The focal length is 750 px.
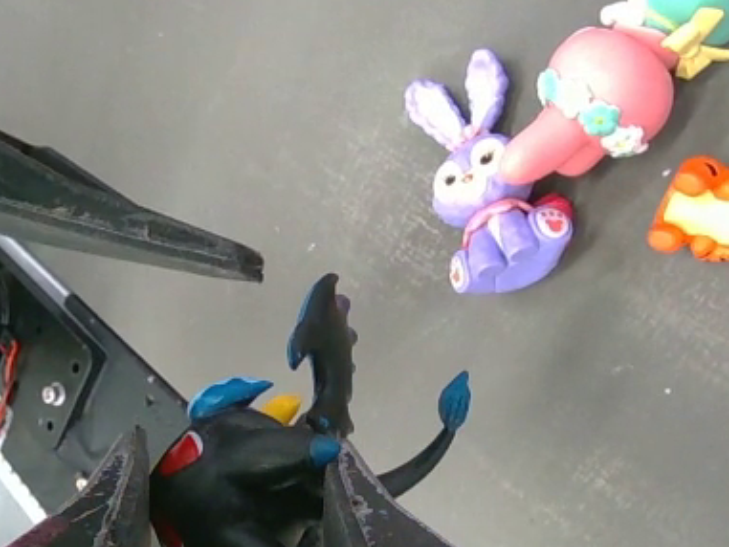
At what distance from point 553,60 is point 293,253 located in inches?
5.51

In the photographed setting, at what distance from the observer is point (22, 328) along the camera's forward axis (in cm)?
42.5

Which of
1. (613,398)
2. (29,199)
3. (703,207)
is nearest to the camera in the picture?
(29,199)

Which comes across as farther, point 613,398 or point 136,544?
point 613,398

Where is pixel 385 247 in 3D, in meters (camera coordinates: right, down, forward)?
(0.008, -0.010, 0.319)

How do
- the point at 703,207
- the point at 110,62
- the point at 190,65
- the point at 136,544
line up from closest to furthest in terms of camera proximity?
the point at 136,544
the point at 703,207
the point at 190,65
the point at 110,62

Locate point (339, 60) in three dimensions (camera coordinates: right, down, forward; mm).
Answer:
(-12, -92, 338)

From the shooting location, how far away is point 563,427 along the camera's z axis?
0.277 meters

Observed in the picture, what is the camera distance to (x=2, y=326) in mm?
425

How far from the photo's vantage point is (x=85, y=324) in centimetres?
40.7

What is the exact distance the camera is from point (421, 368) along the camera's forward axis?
0.306 m

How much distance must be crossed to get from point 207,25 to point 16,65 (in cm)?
16.0

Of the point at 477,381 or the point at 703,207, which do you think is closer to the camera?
the point at 703,207

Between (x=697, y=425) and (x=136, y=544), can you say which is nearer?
(x=136, y=544)

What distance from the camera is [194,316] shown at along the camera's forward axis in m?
0.369

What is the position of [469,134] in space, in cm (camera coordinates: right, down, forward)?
(3.7, -5.0, 28.7)

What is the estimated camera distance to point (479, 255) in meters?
0.264

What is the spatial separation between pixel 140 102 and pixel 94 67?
0.046 metres

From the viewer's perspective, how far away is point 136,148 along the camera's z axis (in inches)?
15.66

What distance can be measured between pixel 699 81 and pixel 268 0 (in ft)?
0.626

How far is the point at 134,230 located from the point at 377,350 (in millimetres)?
186

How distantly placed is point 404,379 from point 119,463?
0.653 ft

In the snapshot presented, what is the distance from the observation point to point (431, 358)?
0.304 m
